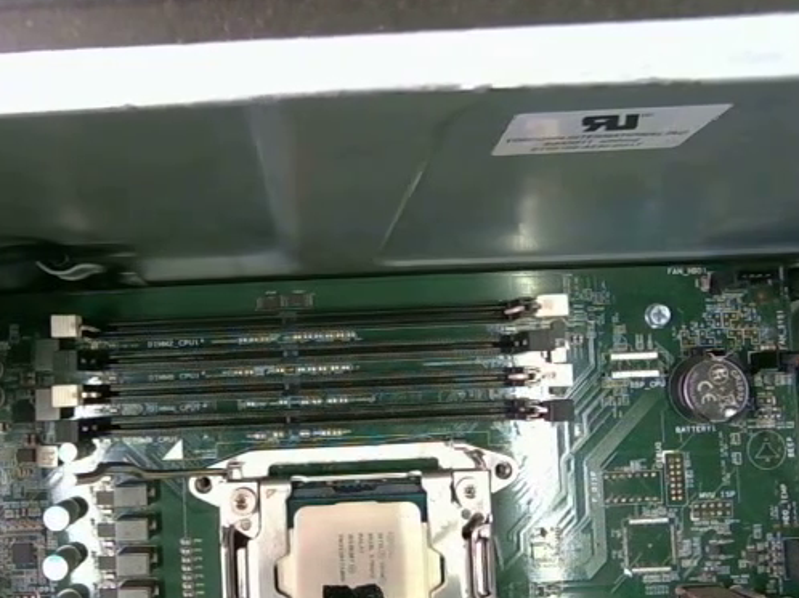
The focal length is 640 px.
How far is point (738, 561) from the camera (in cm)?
19.8
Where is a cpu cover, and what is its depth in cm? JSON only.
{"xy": [247, 545], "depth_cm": 19.3}
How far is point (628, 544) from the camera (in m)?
0.199
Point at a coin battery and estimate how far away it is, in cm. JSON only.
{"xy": [709, 385], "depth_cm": 19.4}
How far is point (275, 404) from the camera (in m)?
0.200
